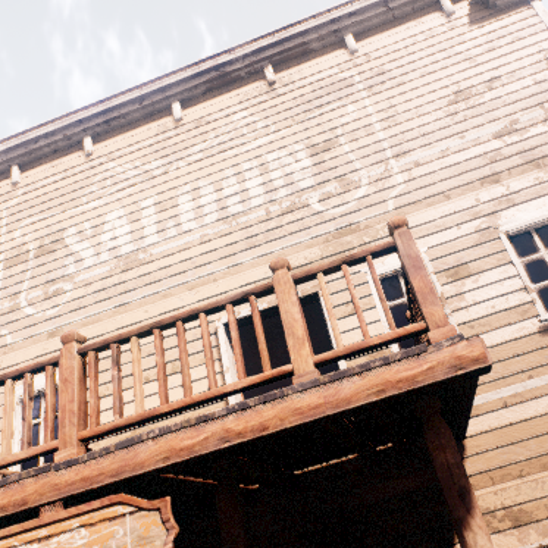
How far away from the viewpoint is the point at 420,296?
3247 mm

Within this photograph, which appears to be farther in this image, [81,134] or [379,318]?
[81,134]

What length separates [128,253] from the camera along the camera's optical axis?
28.5 ft

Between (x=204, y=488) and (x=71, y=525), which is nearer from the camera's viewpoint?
(x=71, y=525)

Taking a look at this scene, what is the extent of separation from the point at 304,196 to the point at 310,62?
3192mm

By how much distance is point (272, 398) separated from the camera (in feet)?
10.2

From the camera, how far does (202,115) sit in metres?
9.72

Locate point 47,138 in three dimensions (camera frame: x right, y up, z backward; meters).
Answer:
(-4.64, 2.78, -10.57)

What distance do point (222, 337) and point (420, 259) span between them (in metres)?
4.33

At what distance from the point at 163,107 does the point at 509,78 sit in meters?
6.63

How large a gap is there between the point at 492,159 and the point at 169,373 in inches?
236

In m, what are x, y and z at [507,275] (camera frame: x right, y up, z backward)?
(3.26, -0.02, -6.24)

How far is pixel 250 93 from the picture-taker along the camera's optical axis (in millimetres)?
9571

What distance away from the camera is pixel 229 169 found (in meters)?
8.84

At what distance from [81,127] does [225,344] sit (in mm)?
6149

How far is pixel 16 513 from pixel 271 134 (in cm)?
719

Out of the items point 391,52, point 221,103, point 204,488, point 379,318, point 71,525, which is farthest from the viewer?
point 221,103

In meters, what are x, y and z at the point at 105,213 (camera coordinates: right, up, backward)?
(-3.12, 1.11, -9.33)

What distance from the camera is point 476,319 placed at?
6118 mm

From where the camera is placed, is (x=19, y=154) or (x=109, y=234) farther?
(x=19, y=154)

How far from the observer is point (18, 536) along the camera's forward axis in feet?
10.8

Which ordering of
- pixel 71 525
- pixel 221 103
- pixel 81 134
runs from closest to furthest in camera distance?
pixel 71 525
pixel 221 103
pixel 81 134

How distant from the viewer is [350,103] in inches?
340
